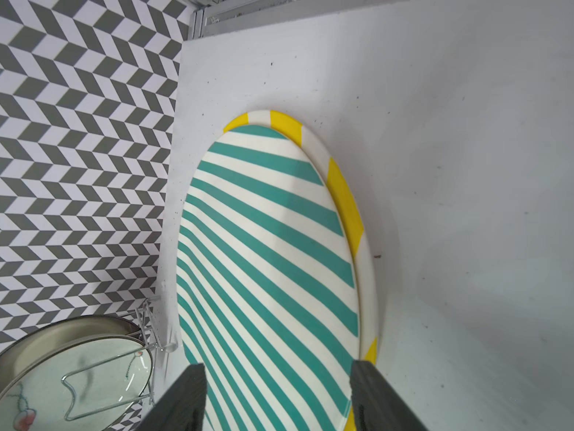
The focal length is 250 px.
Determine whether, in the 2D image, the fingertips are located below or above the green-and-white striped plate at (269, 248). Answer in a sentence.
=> In the 2D image, the fingertips are below the green-and-white striped plate at (269, 248).
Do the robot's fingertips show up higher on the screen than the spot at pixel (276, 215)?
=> No.
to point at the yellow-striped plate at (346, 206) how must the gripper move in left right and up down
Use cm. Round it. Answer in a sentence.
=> The horizontal and vertical correction to target the yellow-striped plate at (346, 206) is 4 centimetres right and 4 centimetres up.
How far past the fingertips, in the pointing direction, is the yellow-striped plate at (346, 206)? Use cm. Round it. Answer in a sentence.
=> Along the gripper's pointing direction, the yellow-striped plate at (346, 206) lies ahead of the fingertips by 5 centimetres.
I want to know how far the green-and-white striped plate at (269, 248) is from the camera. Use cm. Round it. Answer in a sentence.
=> The green-and-white striped plate at (269, 248) sits 17 centimetres from the camera.
